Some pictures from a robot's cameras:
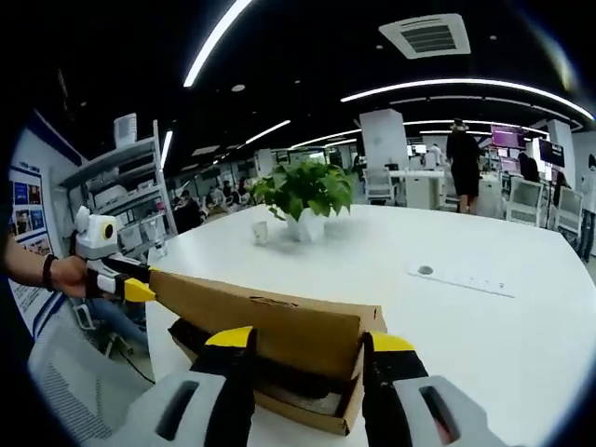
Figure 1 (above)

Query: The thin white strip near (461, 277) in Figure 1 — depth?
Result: 35.3 cm
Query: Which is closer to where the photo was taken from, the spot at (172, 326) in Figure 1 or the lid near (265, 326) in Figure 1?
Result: the lid near (265, 326) in Figure 1
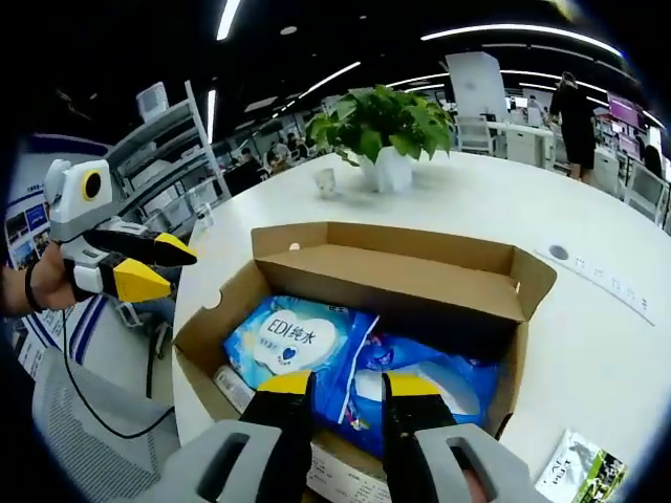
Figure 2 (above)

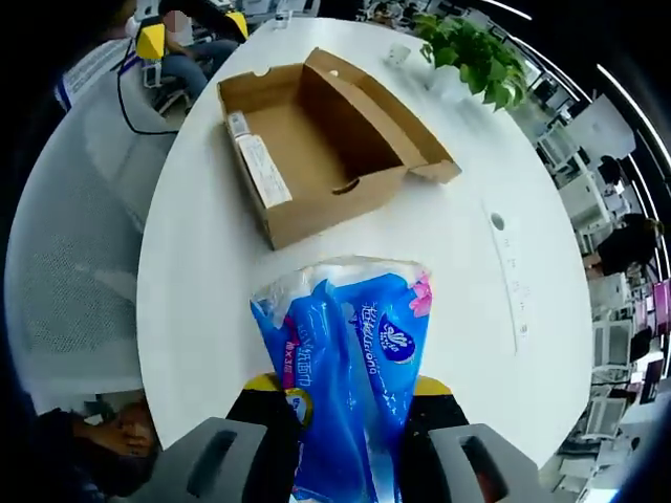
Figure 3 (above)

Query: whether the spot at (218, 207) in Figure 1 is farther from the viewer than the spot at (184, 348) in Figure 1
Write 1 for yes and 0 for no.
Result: 1
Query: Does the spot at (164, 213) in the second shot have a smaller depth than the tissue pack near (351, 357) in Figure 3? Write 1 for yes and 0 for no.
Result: 0
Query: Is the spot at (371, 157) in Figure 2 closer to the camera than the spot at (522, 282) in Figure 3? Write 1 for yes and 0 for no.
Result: 0
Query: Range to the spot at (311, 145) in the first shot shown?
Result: 559.8 cm
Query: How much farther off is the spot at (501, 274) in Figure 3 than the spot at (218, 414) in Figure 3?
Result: 13.8 cm
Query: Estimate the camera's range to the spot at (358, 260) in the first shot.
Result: 53.8 cm
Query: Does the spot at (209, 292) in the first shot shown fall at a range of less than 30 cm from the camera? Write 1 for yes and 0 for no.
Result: 1
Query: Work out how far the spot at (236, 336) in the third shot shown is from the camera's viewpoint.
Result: 21.2 cm
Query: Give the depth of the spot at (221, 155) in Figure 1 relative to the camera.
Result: 564.8 cm
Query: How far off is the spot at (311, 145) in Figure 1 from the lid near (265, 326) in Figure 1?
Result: 623.0 cm
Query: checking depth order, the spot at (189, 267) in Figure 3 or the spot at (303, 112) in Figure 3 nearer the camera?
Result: the spot at (189, 267) in Figure 3
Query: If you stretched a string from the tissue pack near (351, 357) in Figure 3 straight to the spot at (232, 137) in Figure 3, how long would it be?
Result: 34.3 cm
